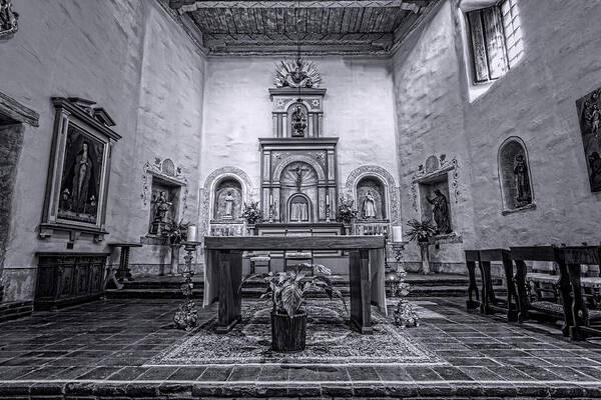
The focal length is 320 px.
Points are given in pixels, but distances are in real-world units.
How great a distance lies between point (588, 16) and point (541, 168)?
236cm

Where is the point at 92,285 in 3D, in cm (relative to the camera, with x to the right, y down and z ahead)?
(-361, 149, 556)

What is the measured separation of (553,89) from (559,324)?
155 inches

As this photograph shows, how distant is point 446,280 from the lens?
21.6 feet

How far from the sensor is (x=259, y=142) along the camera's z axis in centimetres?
1015

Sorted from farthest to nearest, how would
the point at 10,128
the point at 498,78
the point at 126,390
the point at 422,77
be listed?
1. the point at 422,77
2. the point at 498,78
3. the point at 10,128
4. the point at 126,390

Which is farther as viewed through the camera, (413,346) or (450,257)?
(450,257)

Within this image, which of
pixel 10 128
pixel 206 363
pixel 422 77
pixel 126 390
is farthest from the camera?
pixel 422 77

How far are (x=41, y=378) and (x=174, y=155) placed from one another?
7458mm

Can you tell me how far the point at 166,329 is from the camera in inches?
139

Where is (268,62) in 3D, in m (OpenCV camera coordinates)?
(-1.08, -4.71, 10.94)

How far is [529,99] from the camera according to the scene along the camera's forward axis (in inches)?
231

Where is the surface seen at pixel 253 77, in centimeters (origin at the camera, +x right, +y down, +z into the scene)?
(-157, -414, 1080)

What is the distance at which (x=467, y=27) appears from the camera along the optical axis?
7.68 m

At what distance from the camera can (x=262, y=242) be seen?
3.37 m

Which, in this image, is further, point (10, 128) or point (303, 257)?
point (303, 257)

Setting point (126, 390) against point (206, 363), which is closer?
point (126, 390)

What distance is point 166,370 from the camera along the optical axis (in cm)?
228

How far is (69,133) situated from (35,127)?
0.60m

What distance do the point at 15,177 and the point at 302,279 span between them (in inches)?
172

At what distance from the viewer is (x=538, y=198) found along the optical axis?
5668 millimetres

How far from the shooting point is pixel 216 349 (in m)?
2.78

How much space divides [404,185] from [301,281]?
25.3 feet
